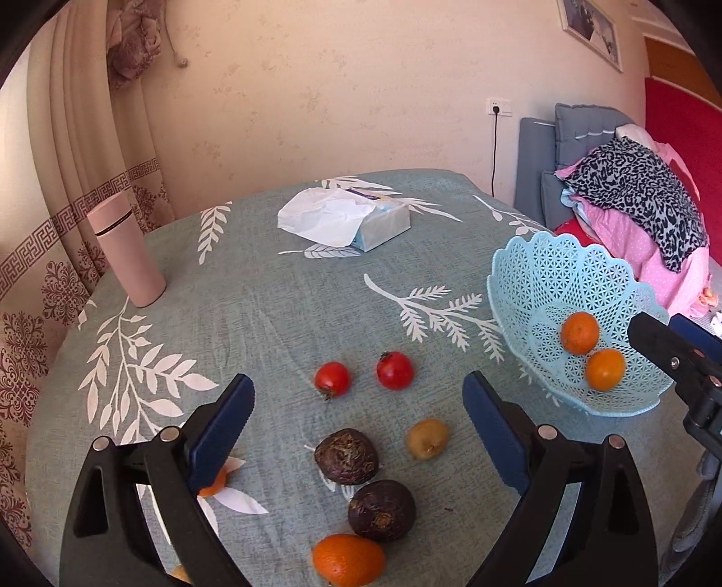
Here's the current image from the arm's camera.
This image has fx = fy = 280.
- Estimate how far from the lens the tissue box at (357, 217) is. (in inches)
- 12.6 inches
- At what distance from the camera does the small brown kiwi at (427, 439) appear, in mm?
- 156 millimetres
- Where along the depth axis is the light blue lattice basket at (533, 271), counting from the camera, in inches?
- 10.1 inches
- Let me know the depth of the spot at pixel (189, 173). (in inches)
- 33.2 inches
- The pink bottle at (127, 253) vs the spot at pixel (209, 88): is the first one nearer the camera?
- yes
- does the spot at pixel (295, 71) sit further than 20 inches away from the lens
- yes
